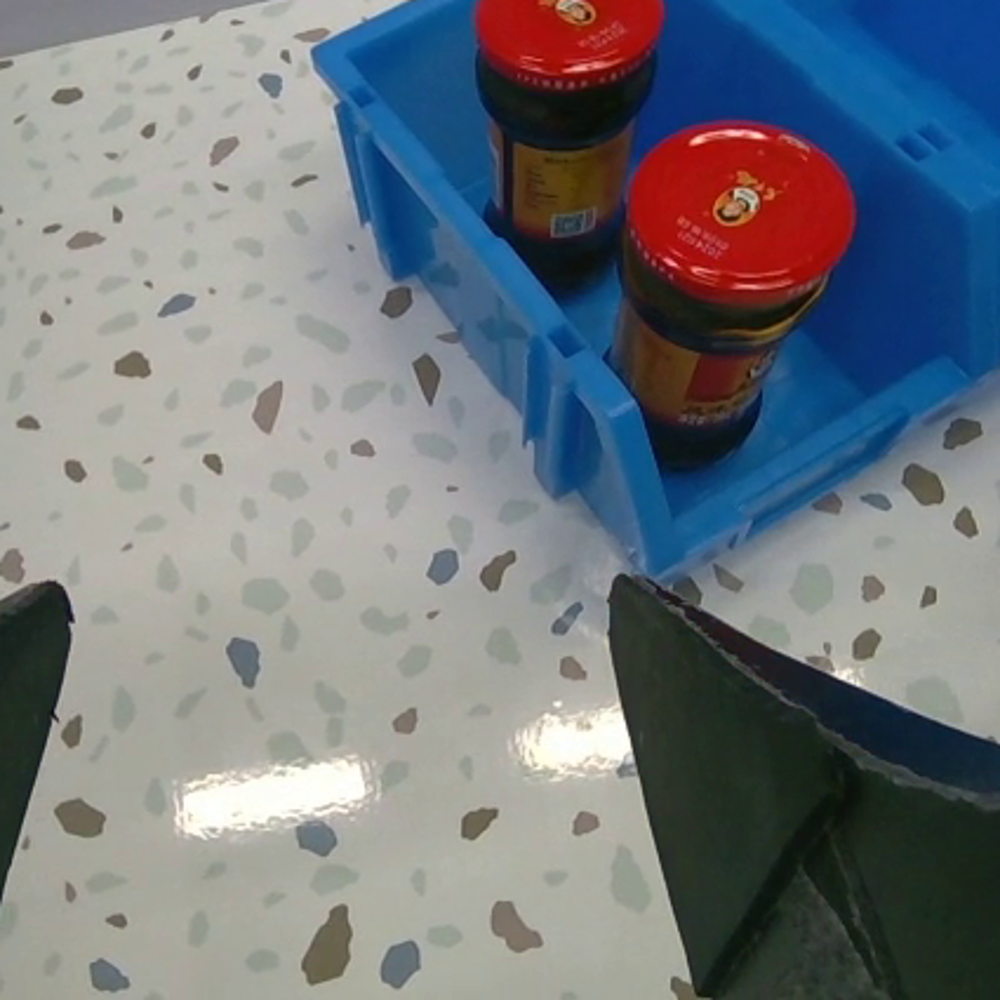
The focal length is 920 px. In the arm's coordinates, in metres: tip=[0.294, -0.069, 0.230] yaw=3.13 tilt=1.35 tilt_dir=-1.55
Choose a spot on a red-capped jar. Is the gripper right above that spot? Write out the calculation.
Red-capped jar: at (740, 210)
Spot straight below the gripper: (443, 790)
Offset right in the image ≈ 0.103 m
Offset up in the image ≈ 0.141 m
Image right, in the arm's axes = (cos(yaw), sin(yaw)) = (cos(3.13), sin(3.13)) = (-1.000, 0.012)
Image up, in the arm's axes = (-sin(yaw), cos(yaw)) = (-0.012, -1.000)
Move = offset right × image right + offset up × image up = 0.103 × (-1.000, 0.012) + 0.141 × (-0.012, -1.000) = (-0.105, -0.140) m
Target = tip + move = (0.294, -0.069) + (-0.105, -0.140) = (0.189, -0.209) m
Length of the move = √((-0.105)² + (-0.140)²) = 0.175 m
Lined up (within 0.02 m)? 0.175 ≥ 0.02, so no
